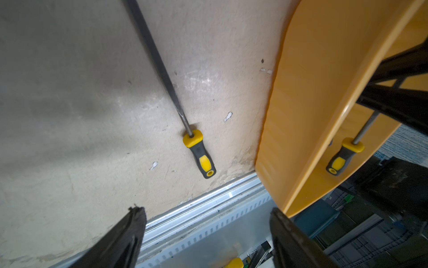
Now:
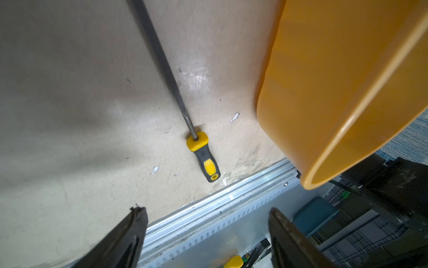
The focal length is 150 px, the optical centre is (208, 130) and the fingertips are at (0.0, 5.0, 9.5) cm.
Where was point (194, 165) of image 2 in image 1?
[191, 162]
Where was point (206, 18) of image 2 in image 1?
[198, 27]
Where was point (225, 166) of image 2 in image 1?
[221, 164]
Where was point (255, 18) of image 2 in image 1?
[243, 26]
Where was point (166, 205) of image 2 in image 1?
[165, 201]
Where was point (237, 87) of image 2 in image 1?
[230, 88]
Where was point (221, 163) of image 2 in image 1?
[216, 161]
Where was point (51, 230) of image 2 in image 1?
[57, 220]
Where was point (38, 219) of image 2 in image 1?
[46, 209]
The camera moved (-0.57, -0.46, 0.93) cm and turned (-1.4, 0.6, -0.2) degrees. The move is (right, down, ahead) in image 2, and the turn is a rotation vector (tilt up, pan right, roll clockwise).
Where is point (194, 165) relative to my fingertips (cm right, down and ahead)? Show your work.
In image 1: (191, 162)
Lens distortion: small
Corrected for the turn = (191, 162) rotated by (1.4, -0.6, 0.2) degrees = (189, 158)
Disparity in y = 158 − 165 = -7 px, too small to triangulate
Depth by eye ≈ 14.0 cm
Right of the camera ≈ -1.2 cm
Down from the camera ≈ 3.1 cm
From the fingertips = (right, down, depth) − fingertips = (-1.2, 3.1, 14.0) − (0.0, 5.0, 9.5) = (-1.2, -1.9, 4.5) cm
Is that point where the fingertips would close? no
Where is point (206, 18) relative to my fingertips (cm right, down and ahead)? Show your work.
In image 1: (198, 27)
Lens distortion: small
Corrected for the turn = (198, 27) rotated by (1.4, -0.6, 0.2) degrees = (197, 21)
Disparity in x = 197 − 206 = -9 px, too small to triangulate
Depth by eye ≈ 7.7 cm
Right of the camera ≈ -0.1 cm
Down from the camera ≈ -5.3 cm
From the fingertips = (right, down, depth) − fingertips = (-0.1, -5.3, 7.7) − (0.0, 5.0, 9.5) = (-0.1, -10.3, -1.8) cm
Is that point where the fingertips would close? no
